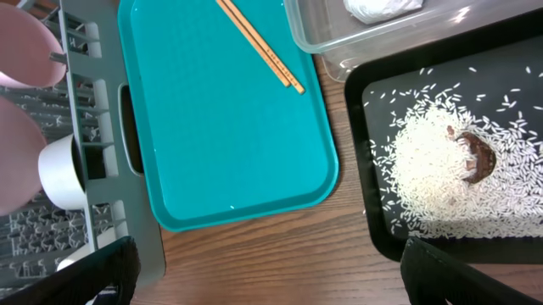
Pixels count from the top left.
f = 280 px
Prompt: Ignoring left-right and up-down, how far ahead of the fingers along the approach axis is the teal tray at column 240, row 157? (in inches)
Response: Something like 10.3 in.

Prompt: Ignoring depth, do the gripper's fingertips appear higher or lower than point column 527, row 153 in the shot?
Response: In the shot, the gripper's fingertips appear lower than point column 527, row 153.

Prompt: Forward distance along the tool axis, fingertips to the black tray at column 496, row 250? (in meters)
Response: About 0.110 m, forward only.

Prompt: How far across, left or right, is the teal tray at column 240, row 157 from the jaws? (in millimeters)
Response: Roughly 40 mm to the left.

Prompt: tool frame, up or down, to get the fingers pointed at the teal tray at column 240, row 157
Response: The gripper should go down.

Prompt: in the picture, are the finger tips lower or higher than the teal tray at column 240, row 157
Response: The finger tips are lower in the picture.

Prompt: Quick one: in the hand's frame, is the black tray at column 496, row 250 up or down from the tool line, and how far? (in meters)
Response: You'd move 0.106 m down.

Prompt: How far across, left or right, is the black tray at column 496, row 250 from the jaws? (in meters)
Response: From here, 0.198 m to the right.

